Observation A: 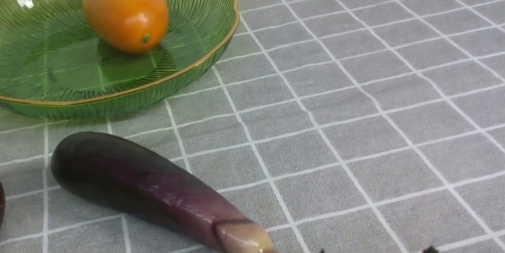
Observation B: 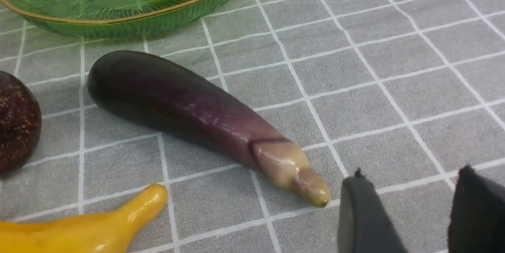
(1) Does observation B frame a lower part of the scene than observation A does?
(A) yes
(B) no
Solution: (A)
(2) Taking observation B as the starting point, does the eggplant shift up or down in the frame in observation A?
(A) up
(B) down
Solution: (B)
